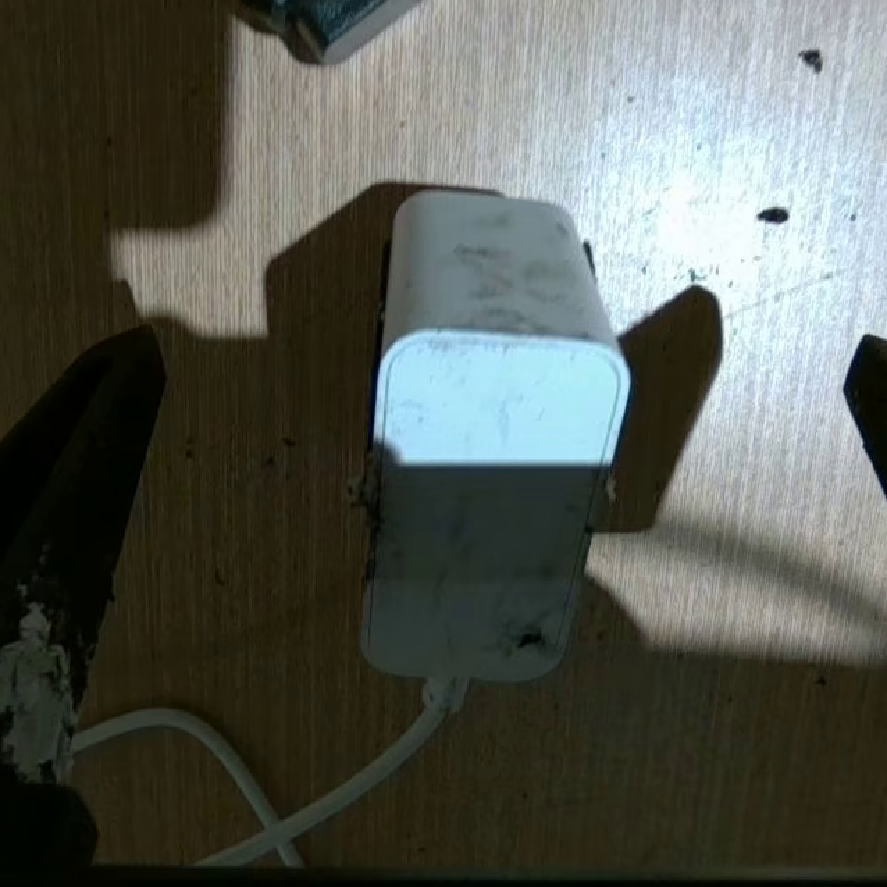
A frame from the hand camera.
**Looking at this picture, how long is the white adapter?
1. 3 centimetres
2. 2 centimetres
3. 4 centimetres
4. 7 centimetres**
4. 7 centimetres

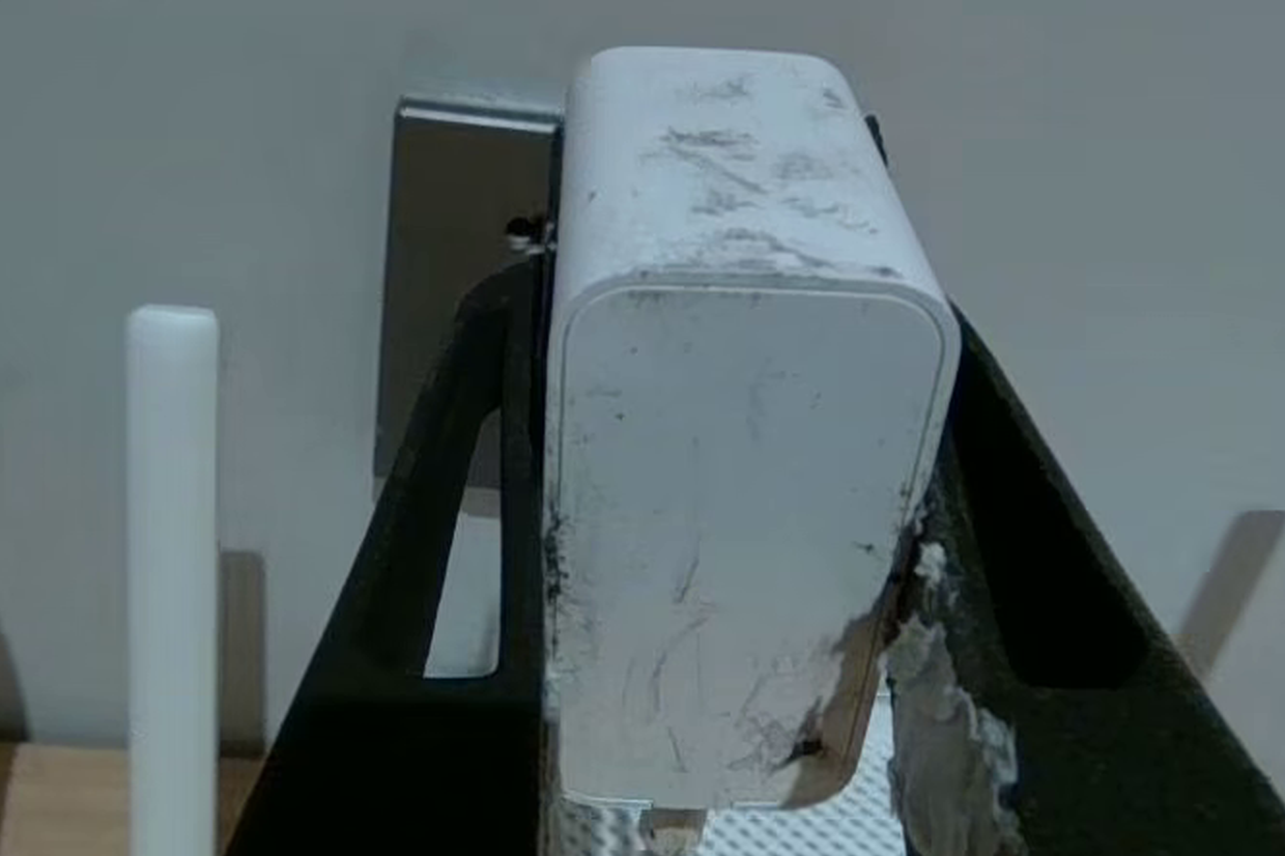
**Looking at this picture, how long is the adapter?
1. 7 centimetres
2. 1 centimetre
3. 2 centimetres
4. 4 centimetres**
1. 7 centimetres

